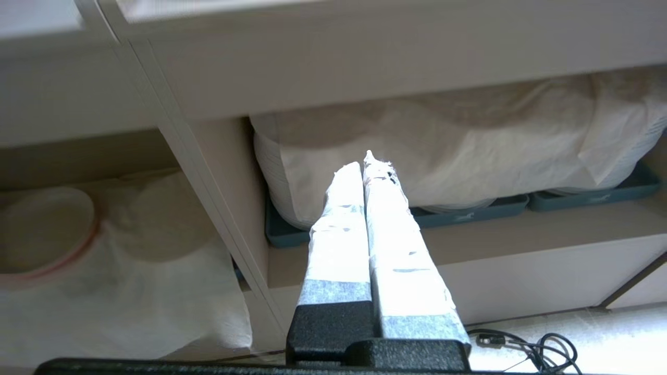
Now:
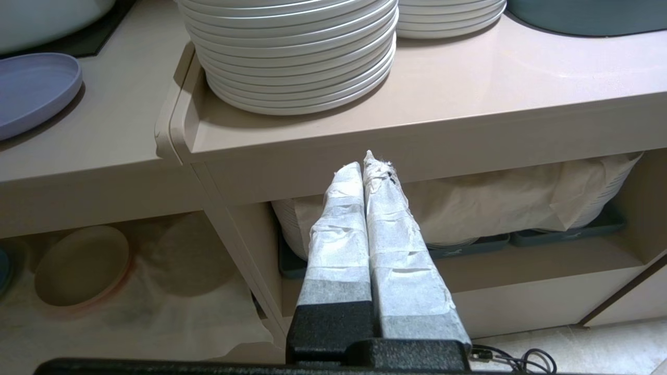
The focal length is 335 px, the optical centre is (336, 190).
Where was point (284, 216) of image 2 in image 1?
[270, 169]
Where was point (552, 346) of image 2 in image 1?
[570, 330]
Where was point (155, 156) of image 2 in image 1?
[77, 23]
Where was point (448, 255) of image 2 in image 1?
[459, 221]
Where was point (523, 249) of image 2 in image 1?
[544, 215]
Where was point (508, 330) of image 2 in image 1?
[521, 314]
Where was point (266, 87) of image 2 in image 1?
out of view
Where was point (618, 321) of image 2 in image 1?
[643, 303]
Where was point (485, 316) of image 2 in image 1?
[498, 294]
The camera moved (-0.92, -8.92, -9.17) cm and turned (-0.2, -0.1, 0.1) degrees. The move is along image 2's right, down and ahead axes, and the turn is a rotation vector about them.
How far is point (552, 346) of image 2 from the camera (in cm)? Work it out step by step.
Same point in image 1: (570, 330)
Lens distortion: small
Without the rotation = (570, 330) rotated by (0.2, 0.1, -0.1) degrees = (571, 328)
Disparity in x = 571 - 552 = 19 px
Pixels from centre = 571 - 336 = 235 px
Depth = (focal length · move right - pixels from centre · move ahead) / disparity = (335 · (-0.92) - 235 · (-9.17)) / 19 = (-308.2 - (-2154.95)) / 19 = 1846.75 / 19 = 97.2 cm
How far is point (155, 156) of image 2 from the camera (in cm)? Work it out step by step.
Same point in image 1: (77, 23)
Lens distortion: small
Without the rotation = (77, 23) rotated by (0.2, 0.1, -0.1) degrees = (77, 22)
Disparity in y = 22 - 156 = -134 px
Pixels from centre = 22 - 190 = -168 px
Depth = (focal length · move down - pixels from centre · move ahead) / disparity = (335 · (-8.92) - (-168) · (-9.17)) / (-134) = (-2988.2 - 1540.56) / (-134) = -4528.76 / (-134) = 33.8 cm
